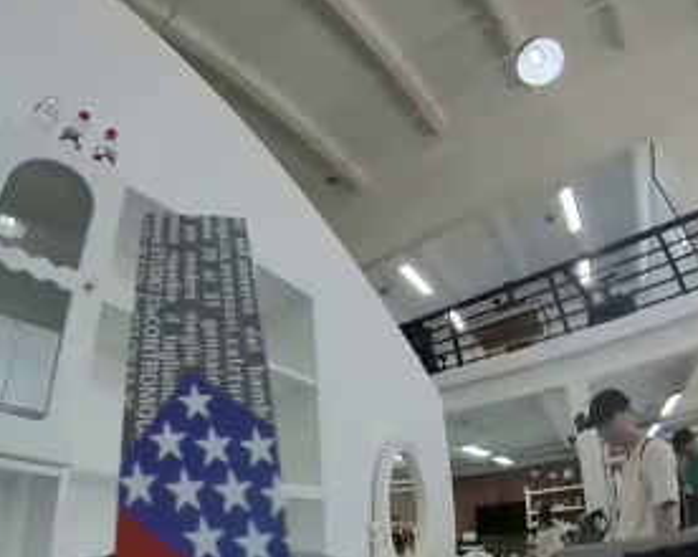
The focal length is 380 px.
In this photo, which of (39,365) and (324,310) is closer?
(39,365)

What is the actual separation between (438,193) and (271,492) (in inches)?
249.03

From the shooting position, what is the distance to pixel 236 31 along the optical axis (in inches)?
170.04

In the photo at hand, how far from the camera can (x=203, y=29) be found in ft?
13.631

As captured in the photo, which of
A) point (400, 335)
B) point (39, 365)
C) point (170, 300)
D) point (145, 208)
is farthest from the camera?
point (400, 335)

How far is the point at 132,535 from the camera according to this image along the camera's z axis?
2.78 inches

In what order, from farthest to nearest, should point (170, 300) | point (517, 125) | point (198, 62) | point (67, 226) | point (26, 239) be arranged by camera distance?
point (517, 125), point (198, 62), point (67, 226), point (26, 239), point (170, 300)

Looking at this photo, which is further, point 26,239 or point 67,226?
point 67,226

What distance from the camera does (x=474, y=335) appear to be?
5.423 metres

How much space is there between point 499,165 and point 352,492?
5407 mm

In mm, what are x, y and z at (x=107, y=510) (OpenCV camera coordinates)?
(-497, 498, 601)

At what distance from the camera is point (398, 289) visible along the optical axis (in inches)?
282.29

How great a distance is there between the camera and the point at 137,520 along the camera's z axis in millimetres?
74

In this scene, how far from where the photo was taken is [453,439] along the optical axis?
20.421ft

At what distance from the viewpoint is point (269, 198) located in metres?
1.844

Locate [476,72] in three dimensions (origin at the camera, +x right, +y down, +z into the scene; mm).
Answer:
(1890, -2867, 5524)

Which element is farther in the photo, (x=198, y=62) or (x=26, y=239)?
(x=198, y=62)

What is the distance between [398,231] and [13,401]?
6.027m

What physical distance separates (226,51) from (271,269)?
4566 millimetres

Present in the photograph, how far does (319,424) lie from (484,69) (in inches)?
233.46

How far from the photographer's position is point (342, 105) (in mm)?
5608

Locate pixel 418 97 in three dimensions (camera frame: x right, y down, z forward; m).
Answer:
(1.077, -2.565, 5.709)

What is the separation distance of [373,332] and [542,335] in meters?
3.571
